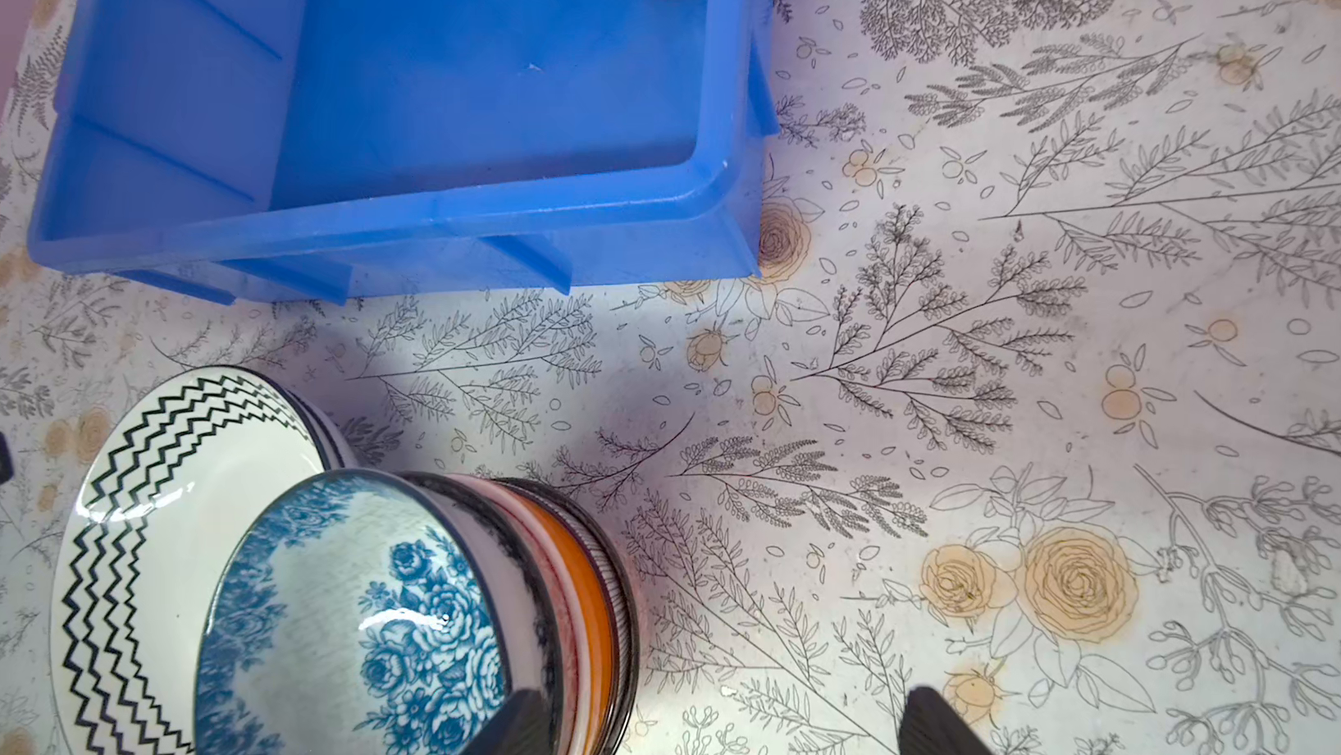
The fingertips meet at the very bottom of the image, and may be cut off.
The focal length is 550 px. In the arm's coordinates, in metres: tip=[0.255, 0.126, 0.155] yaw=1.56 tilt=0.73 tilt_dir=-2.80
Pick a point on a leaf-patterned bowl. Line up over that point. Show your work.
Leaf-patterned bowl: pixel (380, 621)
Spot straight below the gripper: (819, 612)
Gap right in the image: about -0.147 m
Gap up in the image: about 0.001 m
Image right, in the arm's axes = (cos(yaw), sin(yaw)) = (cos(1.56), sin(1.56)) = (0.011, 1.000)
Image up, in the arm's axes = (-sin(yaw), cos(yaw)) = (-1.000, 0.011)
Move = gap right * image right + gap up * image up = -0.147 * (0.011, 1.000) + 0.001 * (-1.000, 0.011) = (-0.003, -0.147) m
Goal = tip + move = (0.255, 0.126) + (-0.003, -0.147) = (0.252, -0.021) m
Distance to move = sqrt((-0.003)^2 + (-0.147)^2) = 0.147 m
Lined up before the move (within 0.02 m)? 0.147 >= 0.02, so no
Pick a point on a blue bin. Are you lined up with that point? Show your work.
Blue bin: pixel (358, 112)
Spot straight below the gripper: (819, 612)
Gap right in the image: about -0.279 m
Gap up in the image: about 0.278 m
Image right, in the arm's axes = (cos(yaw), sin(yaw)) = (cos(1.56), sin(1.56)) = (0.011, 1.000)
Image up, in the arm's axes = (-sin(yaw), cos(yaw)) = (-1.000, 0.011)
Move = gap right * image right + gap up * image up = -0.279 * (0.011, 1.000) + 0.278 * (-1.000, 0.011) = (-0.281, -0.276) m
Goal = tip + move = (0.255, 0.126) + (-0.281, -0.276) = (-0.026, -0.150) m
Distance to move = sqrt((-0.281)^2 + (-0.276)^2) = 0.394 m
Lined up (within 0.02 m)? 0.394 >= 0.02, so no
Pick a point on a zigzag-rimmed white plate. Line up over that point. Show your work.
Zigzag-rimmed white plate: pixel (216, 444)
Spot straight below the gripper: (819, 612)
Gap right in the image: about -0.336 m
Gap up in the image: about 0.078 m
Image right, in the arm's axes = (cos(yaw), sin(yaw)) = (cos(1.56), sin(1.56)) = (0.011, 1.000)
Image up, in the arm's axes = (-sin(yaw), cos(yaw)) = (-1.000, 0.011)
Move = gap right * image right + gap up * image up = -0.336 * (0.011, 1.000) + 0.078 * (-1.000, 0.011) = (-0.082, -0.335) m
Goal = tip + move = (0.255, 0.126) + (-0.082, -0.335) = (0.173, -0.209) m
Distance to move = sqrt((-0.082)^2 + (-0.335)^2) = 0.345 m
Lined up before the move (within 0.02 m)? 0.345 >= 0.02, so no
